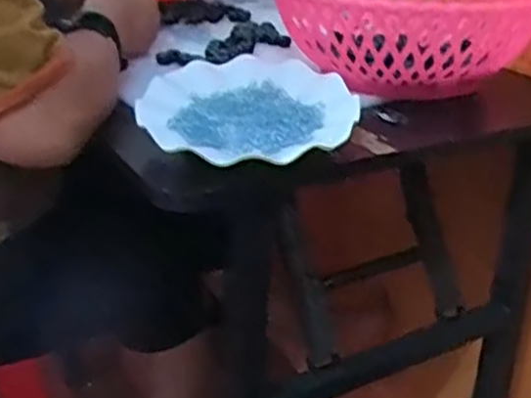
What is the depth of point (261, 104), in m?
0.626
